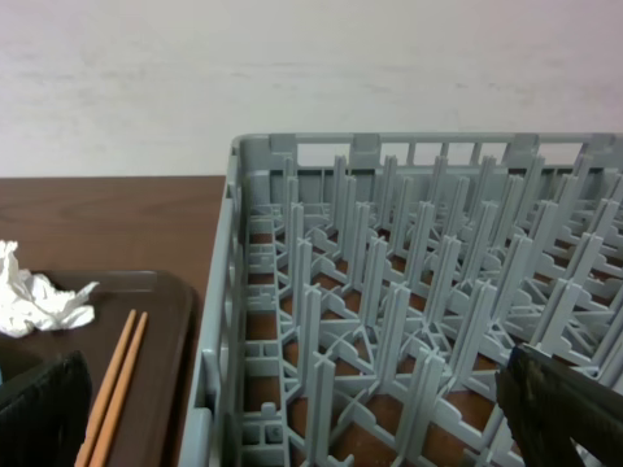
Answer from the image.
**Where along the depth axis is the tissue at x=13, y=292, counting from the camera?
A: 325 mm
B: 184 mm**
A

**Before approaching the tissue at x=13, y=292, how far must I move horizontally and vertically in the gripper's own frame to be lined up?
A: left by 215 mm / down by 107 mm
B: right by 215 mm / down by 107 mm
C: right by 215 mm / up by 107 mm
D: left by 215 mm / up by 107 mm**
A

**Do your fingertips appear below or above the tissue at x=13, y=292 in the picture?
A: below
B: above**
A

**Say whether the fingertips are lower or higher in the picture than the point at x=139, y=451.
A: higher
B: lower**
A

